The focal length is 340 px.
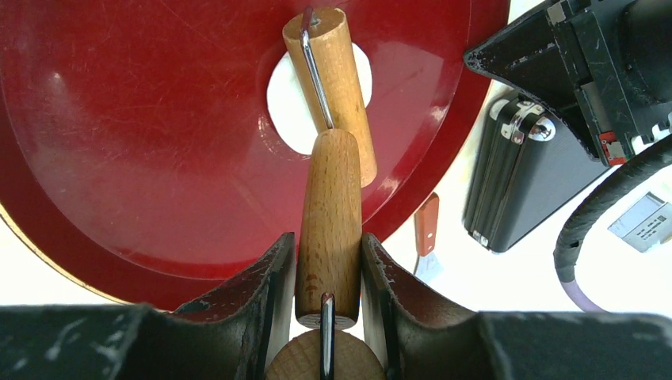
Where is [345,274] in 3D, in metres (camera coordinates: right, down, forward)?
(0.003, 0.030, 0.124)

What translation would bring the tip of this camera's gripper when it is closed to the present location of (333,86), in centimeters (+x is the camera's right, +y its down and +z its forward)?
(0.2, -7.2, 1.7)

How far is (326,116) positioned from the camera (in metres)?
0.172

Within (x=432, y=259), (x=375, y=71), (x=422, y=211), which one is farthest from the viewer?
(x=432, y=259)

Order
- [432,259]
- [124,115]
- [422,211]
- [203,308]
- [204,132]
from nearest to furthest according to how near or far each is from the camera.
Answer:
[203,308], [124,115], [204,132], [422,211], [432,259]

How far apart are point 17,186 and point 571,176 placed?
48.9 centimetres

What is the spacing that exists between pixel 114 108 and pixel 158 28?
0.042 metres

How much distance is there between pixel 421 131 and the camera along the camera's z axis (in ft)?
0.977

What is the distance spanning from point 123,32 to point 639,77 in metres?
0.244

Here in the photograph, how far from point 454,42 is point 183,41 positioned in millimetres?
193

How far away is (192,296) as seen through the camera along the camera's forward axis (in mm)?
234

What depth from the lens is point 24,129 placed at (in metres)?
0.141

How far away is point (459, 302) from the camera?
696 mm

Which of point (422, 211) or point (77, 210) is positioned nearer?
point (77, 210)

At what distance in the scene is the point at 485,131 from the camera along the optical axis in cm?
35.4

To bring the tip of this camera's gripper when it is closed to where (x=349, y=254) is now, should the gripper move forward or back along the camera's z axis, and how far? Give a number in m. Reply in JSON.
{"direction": "back", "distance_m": 0.019}

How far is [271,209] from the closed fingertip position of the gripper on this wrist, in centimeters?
11.1

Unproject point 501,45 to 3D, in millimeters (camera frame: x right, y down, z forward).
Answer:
(114, -102, 235)

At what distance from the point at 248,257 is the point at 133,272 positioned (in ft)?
0.267

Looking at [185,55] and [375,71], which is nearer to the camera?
[185,55]

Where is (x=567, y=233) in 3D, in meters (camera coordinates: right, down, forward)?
(0.100, 0.018, 0.147)

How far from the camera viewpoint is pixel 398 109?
266mm

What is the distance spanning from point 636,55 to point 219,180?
0.233m

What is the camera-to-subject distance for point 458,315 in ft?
0.222

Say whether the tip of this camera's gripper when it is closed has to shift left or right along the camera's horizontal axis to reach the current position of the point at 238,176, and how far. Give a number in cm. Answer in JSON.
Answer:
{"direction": "left", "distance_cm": 5.8}

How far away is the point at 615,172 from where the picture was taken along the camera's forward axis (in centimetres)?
12.5

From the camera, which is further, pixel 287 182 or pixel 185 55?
pixel 287 182
